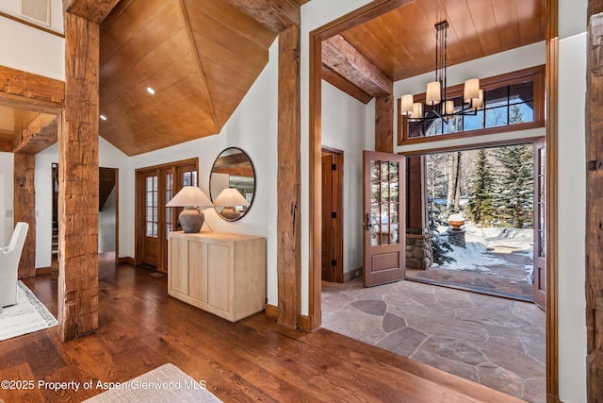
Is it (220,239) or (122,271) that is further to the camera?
(122,271)

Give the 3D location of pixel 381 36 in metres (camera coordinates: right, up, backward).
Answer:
(0.96, 1.98, -3.43)

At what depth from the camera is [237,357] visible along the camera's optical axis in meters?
2.27

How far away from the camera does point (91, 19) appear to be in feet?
8.38

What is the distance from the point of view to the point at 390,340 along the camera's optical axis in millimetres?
2584

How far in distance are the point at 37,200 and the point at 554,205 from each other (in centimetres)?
678

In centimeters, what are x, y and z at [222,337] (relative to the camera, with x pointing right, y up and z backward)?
(-72, -124, -261)

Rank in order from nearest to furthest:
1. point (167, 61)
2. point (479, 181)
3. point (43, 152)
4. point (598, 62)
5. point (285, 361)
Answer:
point (598, 62)
point (285, 361)
point (167, 61)
point (43, 152)
point (479, 181)

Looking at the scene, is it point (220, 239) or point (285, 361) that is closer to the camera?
point (285, 361)

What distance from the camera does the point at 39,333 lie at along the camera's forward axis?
2637 mm

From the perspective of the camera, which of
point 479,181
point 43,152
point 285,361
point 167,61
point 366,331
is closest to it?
point 285,361

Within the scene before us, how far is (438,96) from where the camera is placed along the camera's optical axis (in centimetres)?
322

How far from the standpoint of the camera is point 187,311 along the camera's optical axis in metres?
3.22

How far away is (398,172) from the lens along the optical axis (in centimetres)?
466

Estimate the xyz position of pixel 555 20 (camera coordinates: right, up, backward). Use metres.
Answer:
(1.46, 1.04, -1.64)

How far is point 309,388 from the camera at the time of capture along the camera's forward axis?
6.22ft

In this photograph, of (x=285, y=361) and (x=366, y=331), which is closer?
(x=285, y=361)

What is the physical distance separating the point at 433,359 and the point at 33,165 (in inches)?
251

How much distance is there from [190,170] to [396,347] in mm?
3952

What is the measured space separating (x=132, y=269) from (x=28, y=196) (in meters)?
2.01

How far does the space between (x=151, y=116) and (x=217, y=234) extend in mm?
2218

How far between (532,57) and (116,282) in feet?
21.6

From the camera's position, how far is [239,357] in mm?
2268
